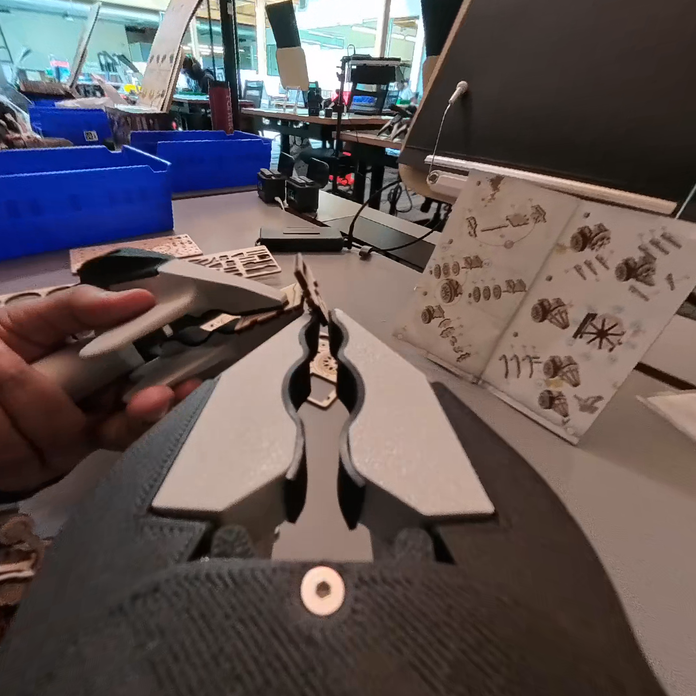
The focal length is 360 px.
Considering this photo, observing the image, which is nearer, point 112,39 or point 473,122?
point 473,122

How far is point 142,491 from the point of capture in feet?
0.213

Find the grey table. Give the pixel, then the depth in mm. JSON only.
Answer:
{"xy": [590, 494], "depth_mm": 246}

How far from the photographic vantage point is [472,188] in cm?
31.2

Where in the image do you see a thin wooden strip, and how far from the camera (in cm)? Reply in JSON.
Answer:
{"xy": [309, 282], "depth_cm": 13.3}

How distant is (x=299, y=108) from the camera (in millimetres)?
2873

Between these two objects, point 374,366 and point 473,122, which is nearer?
point 374,366

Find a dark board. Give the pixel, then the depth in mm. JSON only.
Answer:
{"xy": [614, 56], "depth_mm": 286}

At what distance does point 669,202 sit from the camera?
26.2cm

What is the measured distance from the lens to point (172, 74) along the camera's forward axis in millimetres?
973

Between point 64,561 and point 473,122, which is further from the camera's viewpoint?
point 473,122

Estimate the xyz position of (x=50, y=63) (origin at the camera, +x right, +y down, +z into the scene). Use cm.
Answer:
(-364.1, -347.2, 408.6)

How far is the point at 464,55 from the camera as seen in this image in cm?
36.4

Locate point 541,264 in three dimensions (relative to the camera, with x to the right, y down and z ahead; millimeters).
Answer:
(153, -67, 296)

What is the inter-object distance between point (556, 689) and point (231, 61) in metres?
1.846

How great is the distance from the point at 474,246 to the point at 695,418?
0.747 ft

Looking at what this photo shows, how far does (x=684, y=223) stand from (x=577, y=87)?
145mm

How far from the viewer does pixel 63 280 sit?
0.418 m

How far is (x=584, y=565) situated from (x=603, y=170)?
32.3cm

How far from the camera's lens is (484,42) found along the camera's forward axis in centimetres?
35.2
